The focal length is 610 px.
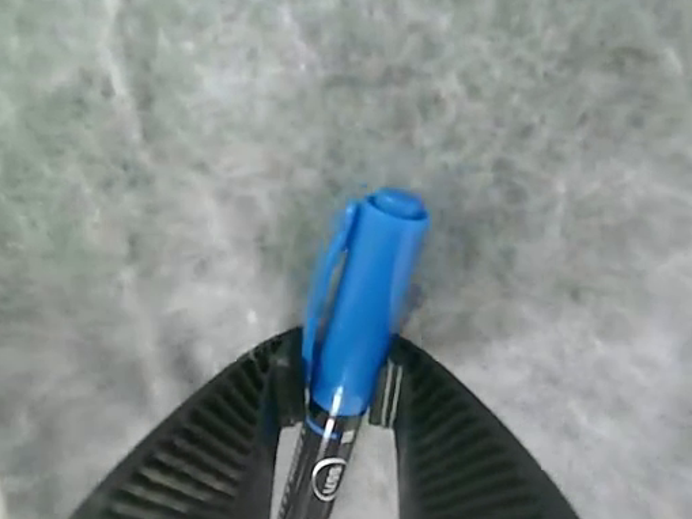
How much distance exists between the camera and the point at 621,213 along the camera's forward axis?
10.8cm

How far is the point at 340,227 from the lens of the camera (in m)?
0.111

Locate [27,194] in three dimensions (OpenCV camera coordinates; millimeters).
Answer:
(-56, -11, 112)

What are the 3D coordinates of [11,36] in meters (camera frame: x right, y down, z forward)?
(-0.052, -0.035, 0.099)

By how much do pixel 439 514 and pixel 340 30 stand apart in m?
0.074

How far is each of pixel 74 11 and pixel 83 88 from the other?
12 mm

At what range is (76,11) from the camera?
9.7 centimetres

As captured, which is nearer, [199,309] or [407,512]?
[407,512]

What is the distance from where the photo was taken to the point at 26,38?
9.9 centimetres

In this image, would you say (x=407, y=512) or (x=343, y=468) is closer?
(x=407, y=512)

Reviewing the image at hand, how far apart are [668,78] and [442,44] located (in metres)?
0.037

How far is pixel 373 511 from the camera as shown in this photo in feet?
0.481

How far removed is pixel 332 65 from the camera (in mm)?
98

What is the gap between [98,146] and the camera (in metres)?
0.107

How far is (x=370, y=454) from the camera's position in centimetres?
13.5

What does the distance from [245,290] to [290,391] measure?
2.1 centimetres

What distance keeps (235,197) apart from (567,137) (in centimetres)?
5.8

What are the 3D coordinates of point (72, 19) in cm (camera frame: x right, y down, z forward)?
(-4.2, -3.7, 9.7)

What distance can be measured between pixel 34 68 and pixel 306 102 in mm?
44

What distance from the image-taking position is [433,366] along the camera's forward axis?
0.380ft
